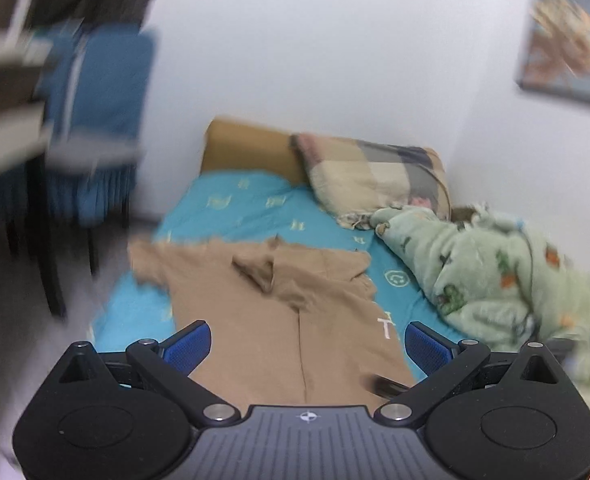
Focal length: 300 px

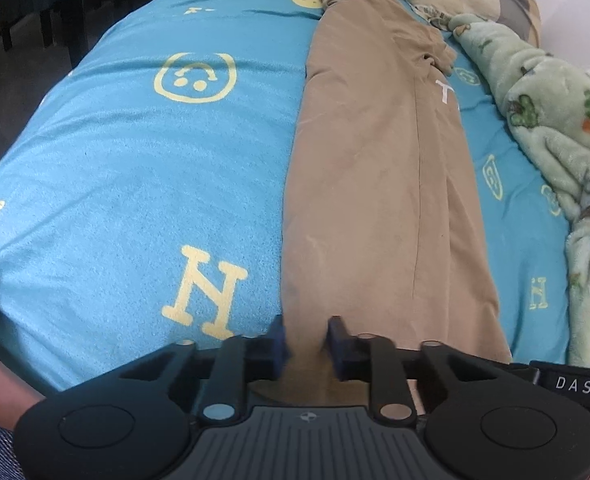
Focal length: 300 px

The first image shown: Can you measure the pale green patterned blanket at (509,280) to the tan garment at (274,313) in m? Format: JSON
{"value_m": 0.501}
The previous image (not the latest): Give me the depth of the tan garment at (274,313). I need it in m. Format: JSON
{"value_m": 0.467}
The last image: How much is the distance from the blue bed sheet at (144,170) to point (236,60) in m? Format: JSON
{"value_m": 0.159}
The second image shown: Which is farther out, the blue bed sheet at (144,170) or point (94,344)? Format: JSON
{"value": "blue bed sheet at (144,170)"}
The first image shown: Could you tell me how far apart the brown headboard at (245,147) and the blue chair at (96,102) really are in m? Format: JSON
{"value_m": 0.708}
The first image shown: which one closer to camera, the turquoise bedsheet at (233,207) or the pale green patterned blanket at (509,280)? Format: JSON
{"value": "pale green patterned blanket"}
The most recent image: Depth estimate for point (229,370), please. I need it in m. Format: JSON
{"value_m": 0.078}
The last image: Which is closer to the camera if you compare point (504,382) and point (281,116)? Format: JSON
{"value": "point (504,382)"}
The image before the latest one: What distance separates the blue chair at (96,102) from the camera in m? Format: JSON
{"value_m": 0.968}
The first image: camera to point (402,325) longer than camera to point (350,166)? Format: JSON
{"value": false}
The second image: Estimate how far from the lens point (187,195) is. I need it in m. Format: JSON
{"value_m": 0.196}
